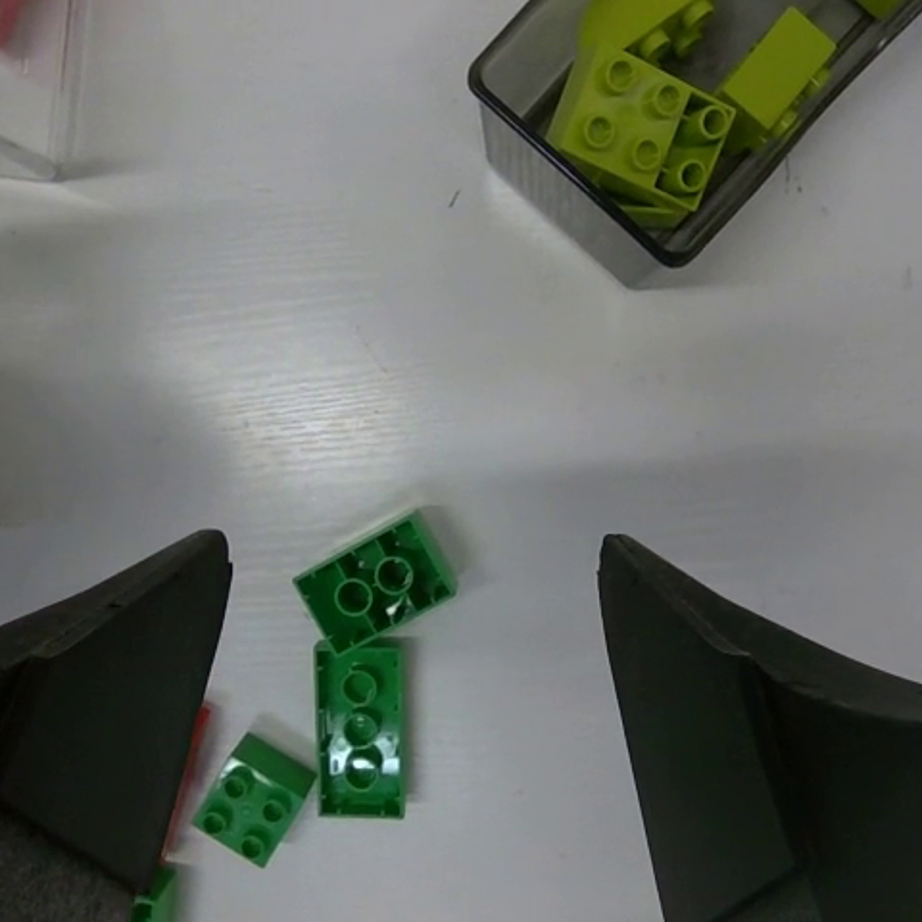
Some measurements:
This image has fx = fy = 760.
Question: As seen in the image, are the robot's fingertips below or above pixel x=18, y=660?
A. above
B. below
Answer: A

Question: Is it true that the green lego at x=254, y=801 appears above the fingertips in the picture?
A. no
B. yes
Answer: A

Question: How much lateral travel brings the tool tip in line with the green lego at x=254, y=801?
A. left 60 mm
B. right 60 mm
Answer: A

